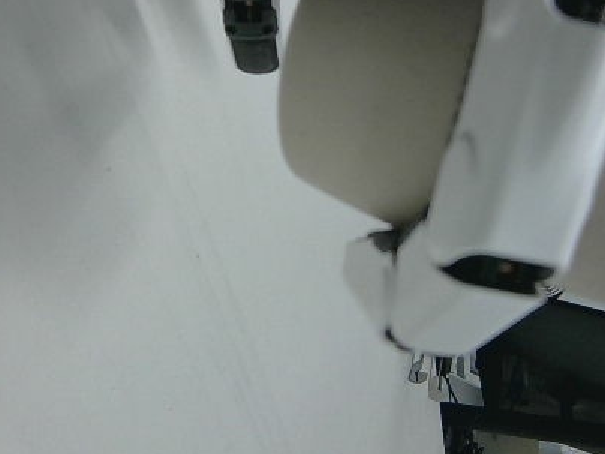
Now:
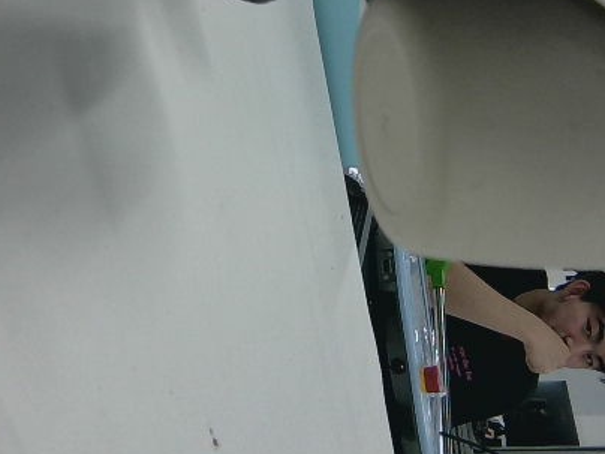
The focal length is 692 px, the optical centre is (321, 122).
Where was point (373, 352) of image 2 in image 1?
out of view
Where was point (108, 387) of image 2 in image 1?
out of view
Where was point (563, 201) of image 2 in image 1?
out of view
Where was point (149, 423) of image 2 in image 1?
out of view
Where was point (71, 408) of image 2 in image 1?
out of view
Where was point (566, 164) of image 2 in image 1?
out of view
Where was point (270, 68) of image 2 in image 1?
out of view
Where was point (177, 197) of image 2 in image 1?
out of view
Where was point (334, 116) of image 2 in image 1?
out of view
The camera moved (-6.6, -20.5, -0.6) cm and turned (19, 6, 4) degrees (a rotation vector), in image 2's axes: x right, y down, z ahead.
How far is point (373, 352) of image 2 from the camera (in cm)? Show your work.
In image 1: out of view, so can't triangulate
Depth: about 61.4 cm
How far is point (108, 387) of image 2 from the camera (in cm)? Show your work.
In image 1: out of view, so can't triangulate
Depth: about 21.2 cm
